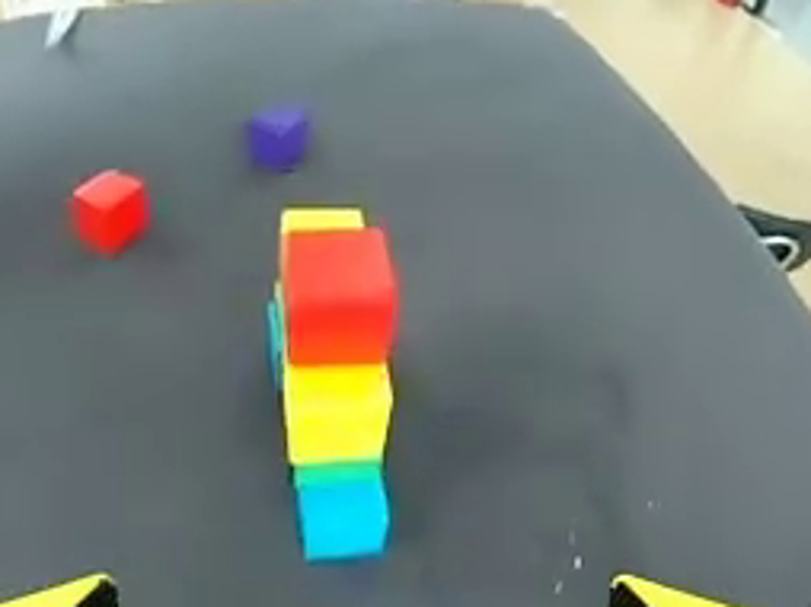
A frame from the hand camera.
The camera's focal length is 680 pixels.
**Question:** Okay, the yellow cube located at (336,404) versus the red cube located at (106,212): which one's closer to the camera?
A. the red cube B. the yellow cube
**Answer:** B

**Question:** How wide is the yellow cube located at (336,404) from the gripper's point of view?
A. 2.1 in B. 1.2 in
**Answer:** B

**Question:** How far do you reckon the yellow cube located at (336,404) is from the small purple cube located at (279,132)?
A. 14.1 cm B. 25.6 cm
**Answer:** B

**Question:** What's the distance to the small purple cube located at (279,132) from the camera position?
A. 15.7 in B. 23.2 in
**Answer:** A

